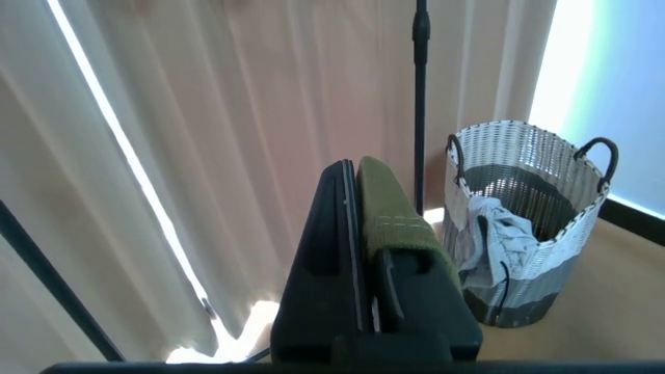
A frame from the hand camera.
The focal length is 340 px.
In this image, the depth of the spot at pixel (x=20, y=150) is roughly 54 cm.
From the viewpoint of this photo, the spot at pixel (x=261, y=52) is 66 cm away.
The depth at the spot at pixel (x=520, y=98) is 121 cm.
In camera coordinates, the spot at pixel (x=182, y=199) has a depth of 71 cm.
As for the spot at pixel (x=621, y=127) and the spot at pixel (x=113, y=24), the farther away is the spot at pixel (x=621, y=127).
